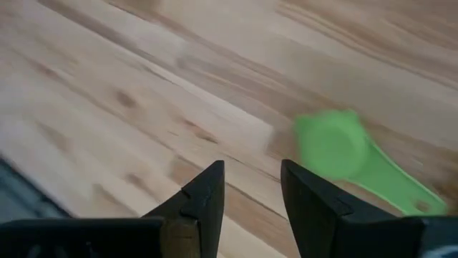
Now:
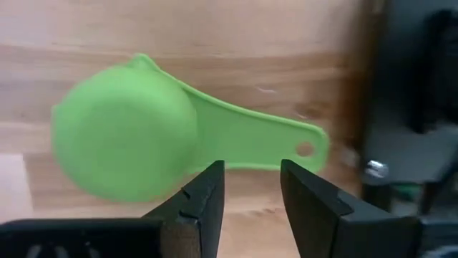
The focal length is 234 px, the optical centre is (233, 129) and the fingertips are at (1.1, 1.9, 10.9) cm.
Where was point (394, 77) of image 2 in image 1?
out of view
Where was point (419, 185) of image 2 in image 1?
out of view
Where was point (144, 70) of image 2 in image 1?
[352, 120]
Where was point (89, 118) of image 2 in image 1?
[321, 131]
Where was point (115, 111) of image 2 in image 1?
[333, 133]
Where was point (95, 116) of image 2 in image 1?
[324, 131]
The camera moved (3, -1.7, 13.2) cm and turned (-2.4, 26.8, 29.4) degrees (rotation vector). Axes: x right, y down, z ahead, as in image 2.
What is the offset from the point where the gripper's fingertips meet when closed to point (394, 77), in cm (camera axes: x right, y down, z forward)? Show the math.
Same point in image 1: out of view, so can't triangulate
Depth by eye: about 12.2 cm
Right of the camera = (x - centre x) * depth / focal length = (394 - 233) * 12.2 / 234 = 8.4 cm
Down from the camera = (y - centre y) * depth / focal length = (77 - 129) * 12.2 / 234 = -2.7 cm
Offset = (right, down, depth) - fingertips = (8.4, -2.7, 12.2) - (1.1, 1.9, 10.9) = (7.3, -4.6, 1.3) cm
Between the fingers? no
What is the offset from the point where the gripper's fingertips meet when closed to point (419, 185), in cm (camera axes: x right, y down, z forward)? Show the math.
Same point in image 1: out of view, so can't triangulate
Depth by eye: about 14.0 cm
Right of the camera: about 11.3 cm
Down from the camera: about 3.4 cm
Offset = (right, down, depth) - fingertips = (11.3, 3.4, 14.0) - (1.1, 1.9, 10.9) = (10.2, 1.5, 3.1) cm
Between the fingers? no
